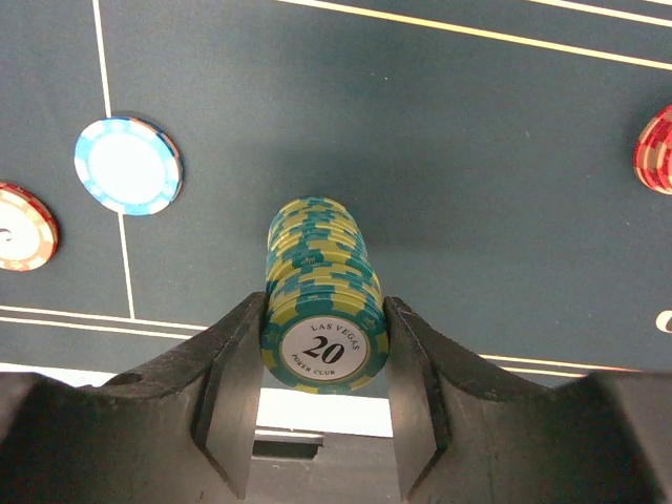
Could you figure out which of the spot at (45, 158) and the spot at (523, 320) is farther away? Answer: the spot at (523, 320)
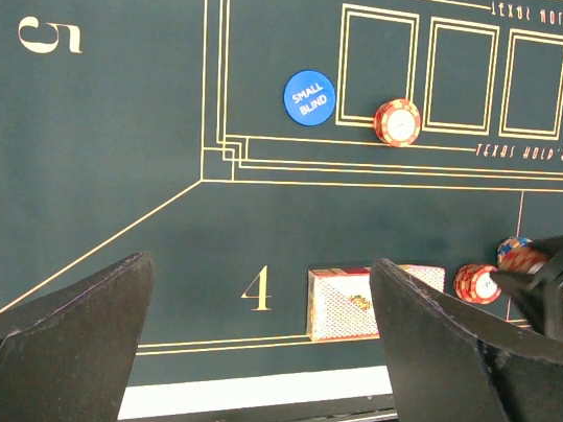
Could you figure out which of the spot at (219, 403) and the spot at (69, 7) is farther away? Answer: the spot at (219, 403)
